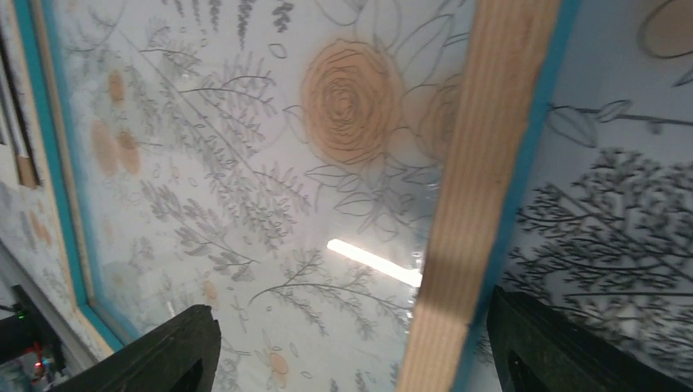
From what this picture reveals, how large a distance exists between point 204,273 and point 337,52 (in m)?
0.144

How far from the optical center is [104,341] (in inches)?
11.89

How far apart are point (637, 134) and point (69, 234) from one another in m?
0.379

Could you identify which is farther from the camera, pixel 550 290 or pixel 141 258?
pixel 141 258

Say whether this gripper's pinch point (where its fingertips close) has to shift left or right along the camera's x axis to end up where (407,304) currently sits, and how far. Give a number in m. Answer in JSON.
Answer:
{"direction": "right", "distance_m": 0.018}

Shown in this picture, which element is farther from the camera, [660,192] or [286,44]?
[286,44]

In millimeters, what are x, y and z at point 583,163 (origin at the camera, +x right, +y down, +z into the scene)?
(53, -8, 78)

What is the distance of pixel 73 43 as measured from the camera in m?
0.232

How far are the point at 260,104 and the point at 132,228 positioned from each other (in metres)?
0.168

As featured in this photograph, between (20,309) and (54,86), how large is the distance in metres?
0.501

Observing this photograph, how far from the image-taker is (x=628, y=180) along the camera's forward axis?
7.4cm

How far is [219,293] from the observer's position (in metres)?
0.191

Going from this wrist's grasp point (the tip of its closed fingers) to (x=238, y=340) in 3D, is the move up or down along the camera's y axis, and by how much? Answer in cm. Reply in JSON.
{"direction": "down", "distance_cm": 4.3}

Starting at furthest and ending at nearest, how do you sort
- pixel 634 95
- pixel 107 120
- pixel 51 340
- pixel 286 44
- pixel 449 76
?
pixel 51 340, pixel 107 120, pixel 286 44, pixel 449 76, pixel 634 95

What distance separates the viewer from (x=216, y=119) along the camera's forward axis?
0.156 metres

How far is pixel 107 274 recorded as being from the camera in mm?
300

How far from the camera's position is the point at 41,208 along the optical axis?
391 millimetres

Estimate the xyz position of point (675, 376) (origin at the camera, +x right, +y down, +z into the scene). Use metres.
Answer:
(0.072, 0.039, 0.077)

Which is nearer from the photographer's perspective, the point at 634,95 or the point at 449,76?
the point at 634,95

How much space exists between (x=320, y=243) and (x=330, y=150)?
3.6 cm

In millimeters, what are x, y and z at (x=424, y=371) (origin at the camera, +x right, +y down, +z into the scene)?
(24, 55, 111)

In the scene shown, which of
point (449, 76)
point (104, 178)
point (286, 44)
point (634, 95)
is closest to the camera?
point (634, 95)

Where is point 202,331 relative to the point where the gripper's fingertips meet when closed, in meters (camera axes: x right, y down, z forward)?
(-0.037, -0.002, -0.011)

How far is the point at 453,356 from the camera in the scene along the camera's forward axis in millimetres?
103

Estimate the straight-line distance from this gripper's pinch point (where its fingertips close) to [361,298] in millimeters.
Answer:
33

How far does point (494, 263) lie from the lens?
0.304 ft
